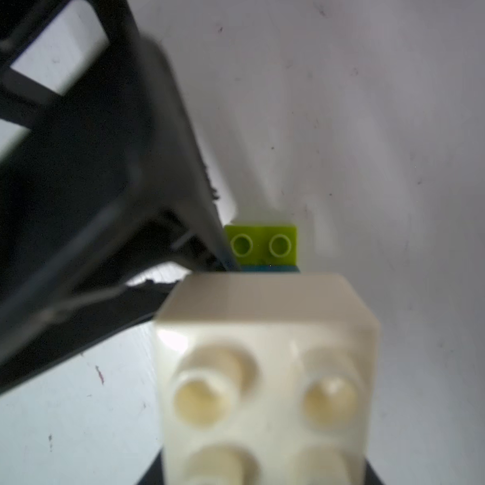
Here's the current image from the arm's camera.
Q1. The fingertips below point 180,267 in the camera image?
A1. Yes.

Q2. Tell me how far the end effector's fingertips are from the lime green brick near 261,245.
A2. 5.6 cm.

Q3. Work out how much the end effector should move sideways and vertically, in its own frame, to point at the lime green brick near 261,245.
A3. Right by 0.2 cm, then up by 3.2 cm.

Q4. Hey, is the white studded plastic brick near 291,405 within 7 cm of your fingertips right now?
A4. Yes.

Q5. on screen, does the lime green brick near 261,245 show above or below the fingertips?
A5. Above.

